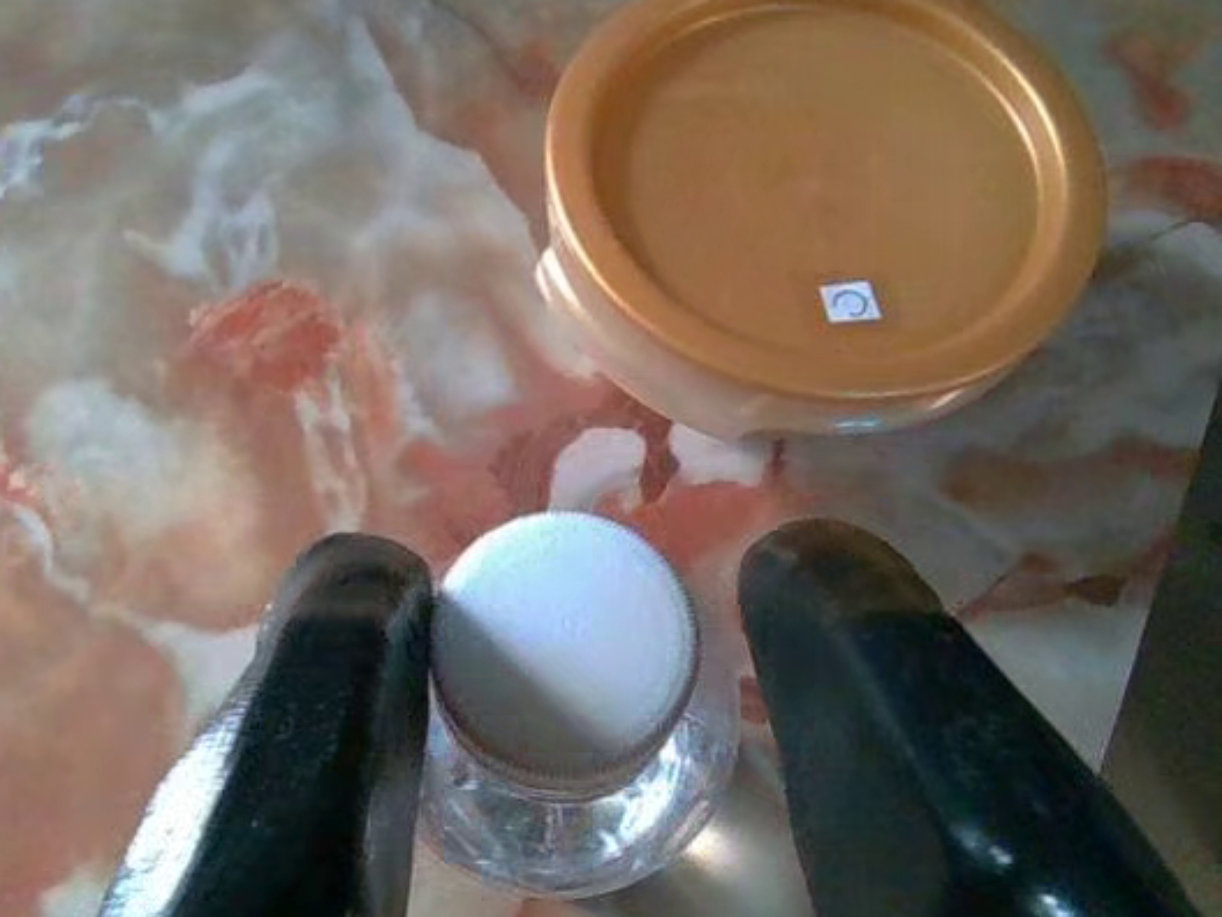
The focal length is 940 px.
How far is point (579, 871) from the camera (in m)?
0.13
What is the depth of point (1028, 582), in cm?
23.1
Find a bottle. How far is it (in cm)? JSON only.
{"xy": [577, 772], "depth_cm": 9.4}
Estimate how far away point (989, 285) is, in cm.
19.9
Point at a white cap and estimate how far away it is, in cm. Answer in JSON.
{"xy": [561, 633], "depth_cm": 9.6}
